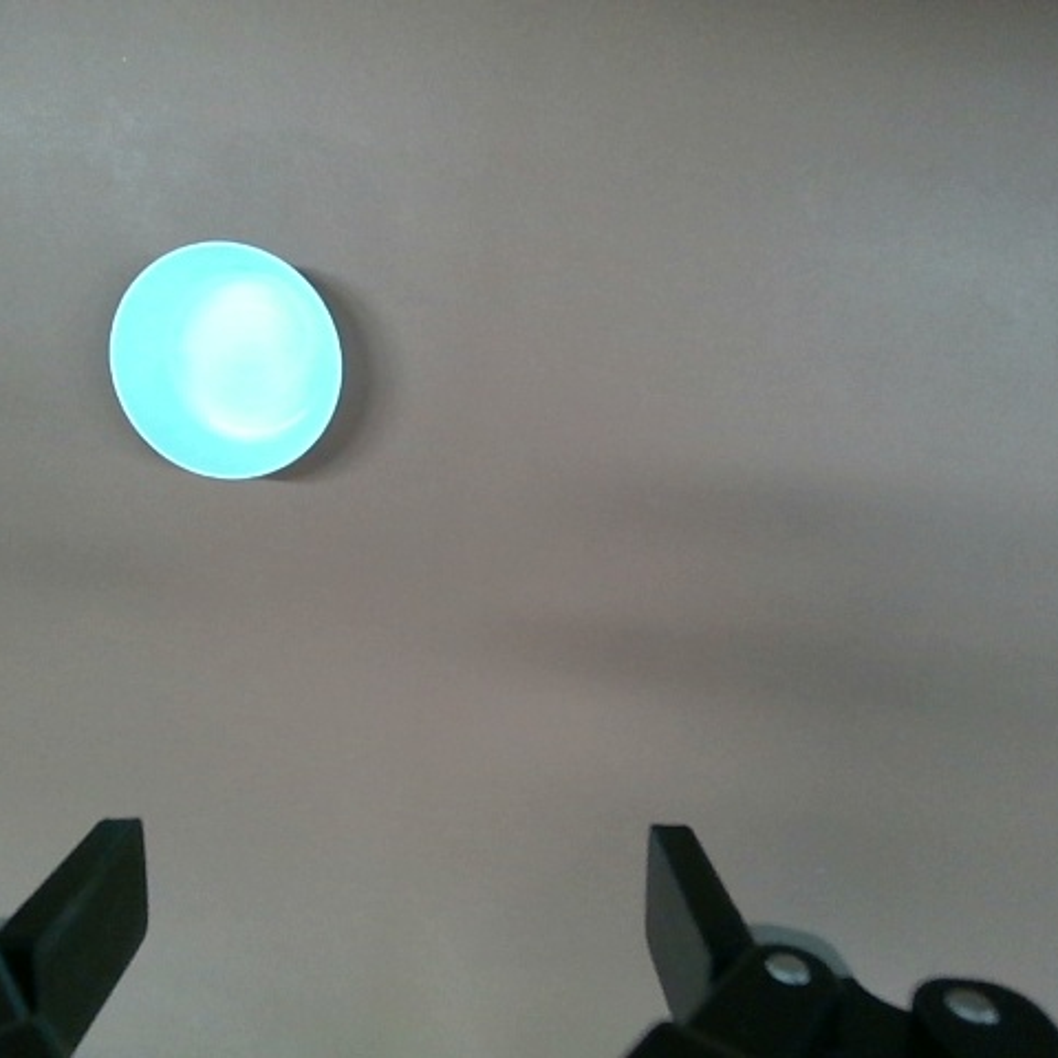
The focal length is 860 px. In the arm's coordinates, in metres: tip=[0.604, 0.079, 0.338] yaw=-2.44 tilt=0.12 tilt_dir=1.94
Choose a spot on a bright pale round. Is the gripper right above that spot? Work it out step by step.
Bright pale round: pixel (223, 342)
Spot straight below the gripper: (461, 500)
Offset right in the image ≈ -0.130 m
Offset up in the image ≈ 0.090 m
Image right, in the arm's axes = (cos(yaw), sin(yaw)) = (cos(-2.44), sin(-2.44)) = (-0.764, -0.645)
Image up, in the arm's axes = (-sin(yaw), cos(yaw)) = (0.645, -0.764)
Move = offset right * image right + offset up * image up = -0.130 * (-0.764, -0.645) + 0.090 * (0.645, -0.764) = (0.157, 0.015) m
Goal = tip + move = (0.604, 0.079) + (0.157, 0.015) = (0.761, 0.094) m
Length of the move = sqrt(0.157^2 + 0.015^2) = 0.158 m
Lined up (within 0.02 m)? 0.158 >= 0.02, so no
